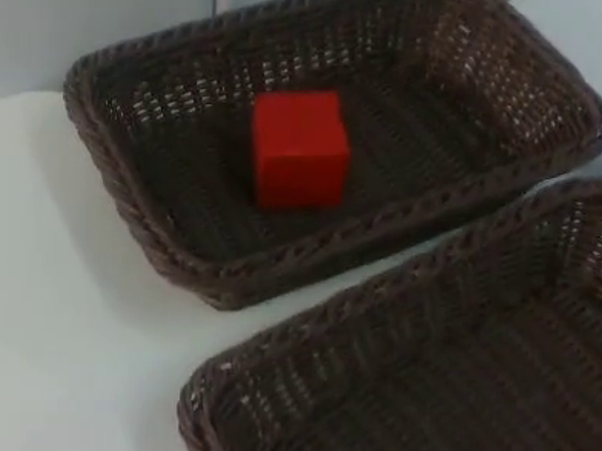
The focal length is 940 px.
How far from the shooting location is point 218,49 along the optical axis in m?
0.60

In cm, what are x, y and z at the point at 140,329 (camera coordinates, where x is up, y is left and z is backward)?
(-5.9, 9.2, -53.3)

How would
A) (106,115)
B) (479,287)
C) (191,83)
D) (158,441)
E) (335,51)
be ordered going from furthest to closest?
(335,51) → (191,83) → (106,115) → (479,287) → (158,441)

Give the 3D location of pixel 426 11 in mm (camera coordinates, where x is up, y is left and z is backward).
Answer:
(143, -83, -654)

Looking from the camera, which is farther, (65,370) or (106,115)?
(106,115)

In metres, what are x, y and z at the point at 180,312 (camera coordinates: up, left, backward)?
(-0.050, 0.070, -0.543)

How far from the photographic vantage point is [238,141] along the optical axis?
61.0cm

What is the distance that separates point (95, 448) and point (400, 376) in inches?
6.59

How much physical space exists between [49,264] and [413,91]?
271 millimetres

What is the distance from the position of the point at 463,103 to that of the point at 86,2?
25.5cm

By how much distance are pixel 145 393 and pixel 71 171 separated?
173mm

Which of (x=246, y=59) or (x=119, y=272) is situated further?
(x=246, y=59)

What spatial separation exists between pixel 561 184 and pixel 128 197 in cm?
23.9

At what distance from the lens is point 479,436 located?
1.616 ft

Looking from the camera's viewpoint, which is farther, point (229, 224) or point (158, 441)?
point (229, 224)

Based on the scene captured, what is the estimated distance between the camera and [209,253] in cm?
55.0

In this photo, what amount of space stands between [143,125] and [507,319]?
253mm

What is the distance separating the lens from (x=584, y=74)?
0.70 metres

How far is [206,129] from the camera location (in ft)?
2.02

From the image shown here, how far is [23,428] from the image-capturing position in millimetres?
487

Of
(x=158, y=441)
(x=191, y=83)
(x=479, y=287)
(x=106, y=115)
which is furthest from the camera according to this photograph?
(x=191, y=83)

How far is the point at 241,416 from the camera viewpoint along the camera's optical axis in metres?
0.46

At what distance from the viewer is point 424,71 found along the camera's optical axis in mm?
664
